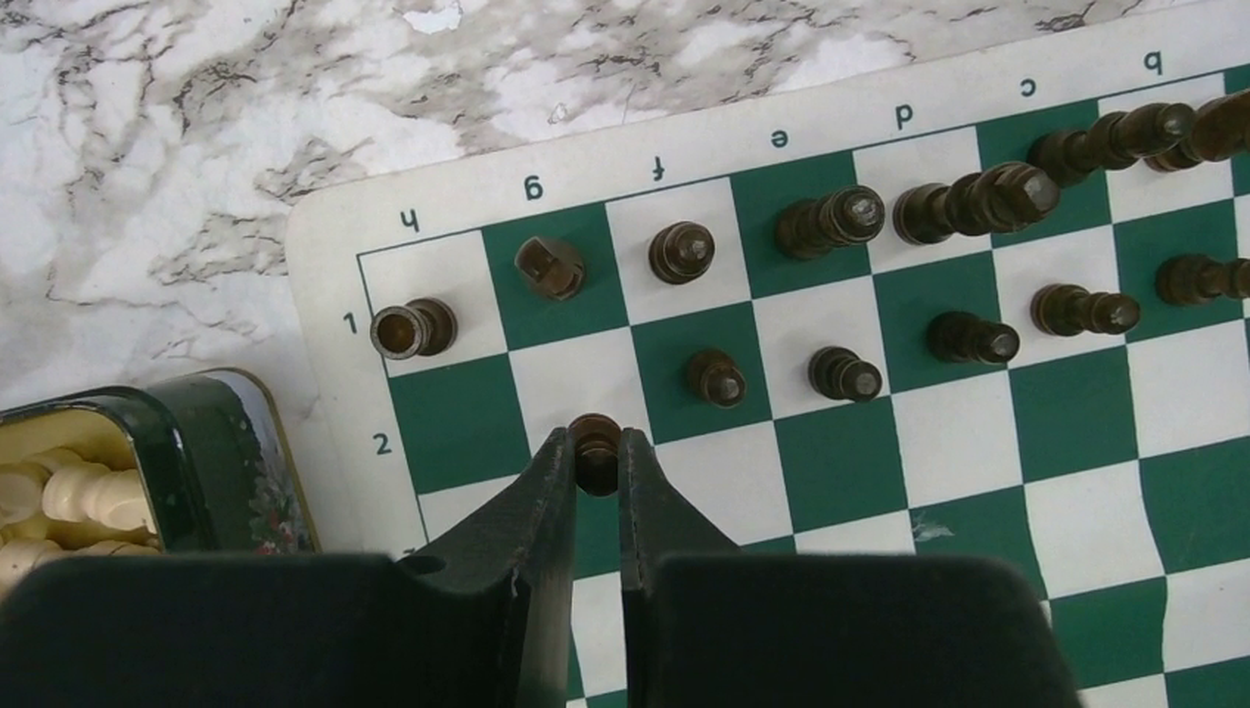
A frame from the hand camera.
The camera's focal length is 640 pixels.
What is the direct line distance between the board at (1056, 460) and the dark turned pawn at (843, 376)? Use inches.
approximately 3.3 in
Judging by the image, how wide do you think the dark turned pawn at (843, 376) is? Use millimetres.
approximately 15 mm
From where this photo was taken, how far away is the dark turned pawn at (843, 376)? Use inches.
approximately 6.7 in
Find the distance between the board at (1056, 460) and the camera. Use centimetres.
approximately 19.8 cm
